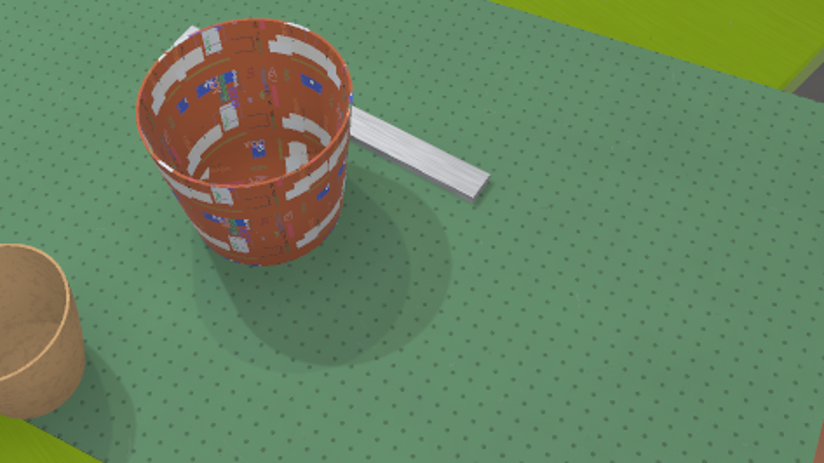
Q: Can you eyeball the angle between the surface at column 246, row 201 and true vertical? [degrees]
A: Around 6°
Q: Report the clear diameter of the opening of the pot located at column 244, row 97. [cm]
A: Around 10.6 centimetres
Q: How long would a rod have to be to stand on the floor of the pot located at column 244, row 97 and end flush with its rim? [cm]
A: Around 9.0 centimetres
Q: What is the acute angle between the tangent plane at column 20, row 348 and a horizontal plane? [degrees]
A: Around 0°
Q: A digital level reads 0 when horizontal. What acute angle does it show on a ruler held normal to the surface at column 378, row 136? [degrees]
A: Around 89°
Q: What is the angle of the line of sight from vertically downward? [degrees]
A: Around 32°
